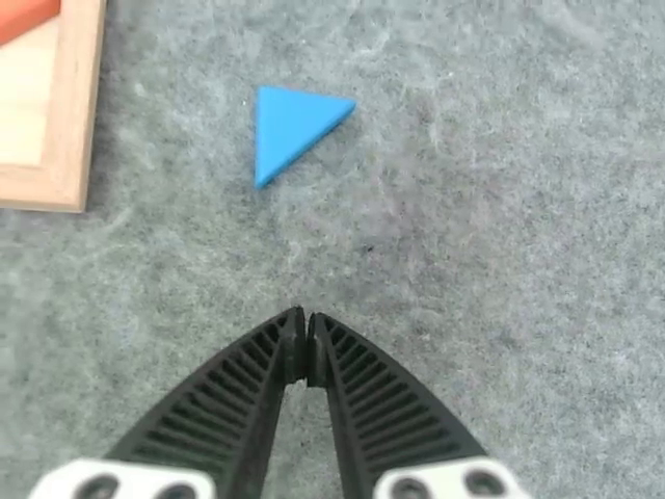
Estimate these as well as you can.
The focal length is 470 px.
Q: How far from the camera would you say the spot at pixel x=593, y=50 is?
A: The distance between the lens and the spot at pixel x=593, y=50 is 0.225 m.
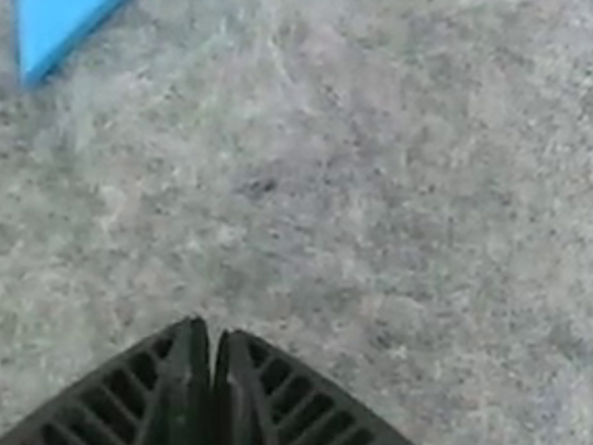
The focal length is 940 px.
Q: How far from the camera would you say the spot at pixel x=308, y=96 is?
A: The distance between the lens and the spot at pixel x=308, y=96 is 0.176 m.
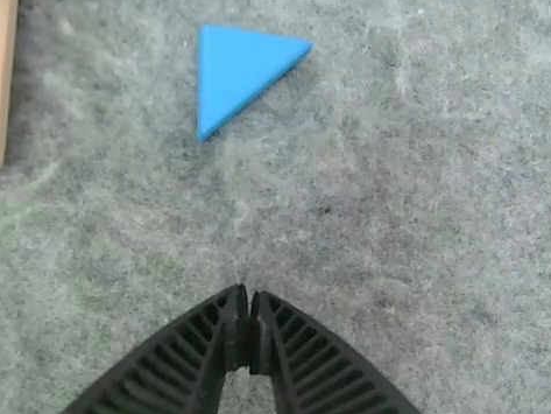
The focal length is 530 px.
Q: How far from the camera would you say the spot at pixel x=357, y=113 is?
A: The distance between the lens and the spot at pixel x=357, y=113 is 0.179 m.
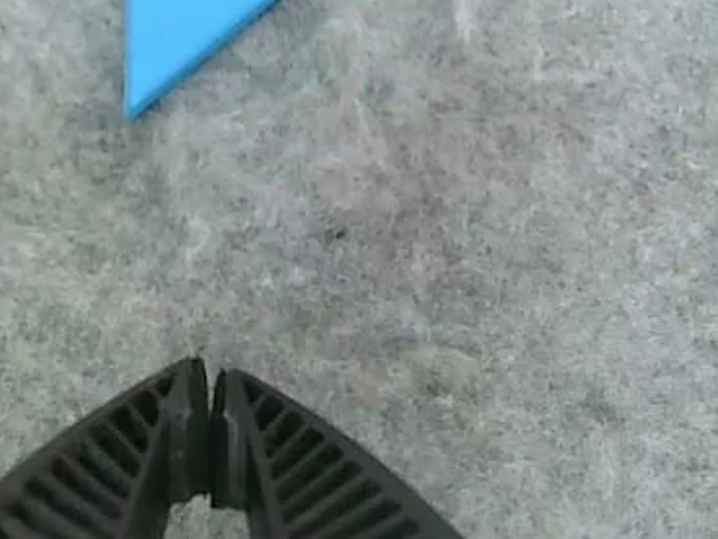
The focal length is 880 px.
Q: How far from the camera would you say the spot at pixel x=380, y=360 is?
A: The distance between the lens and the spot at pixel x=380, y=360 is 0.171 m.
